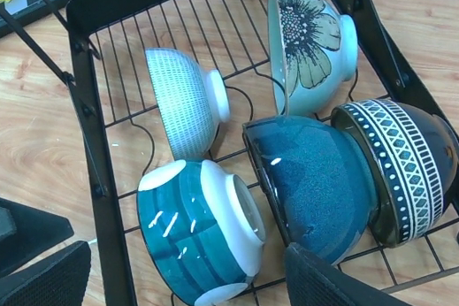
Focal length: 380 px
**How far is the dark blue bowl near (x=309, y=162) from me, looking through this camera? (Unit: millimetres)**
237 mm

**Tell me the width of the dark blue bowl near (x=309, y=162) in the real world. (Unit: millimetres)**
68 mm

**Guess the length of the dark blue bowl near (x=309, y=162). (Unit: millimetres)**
101 mm

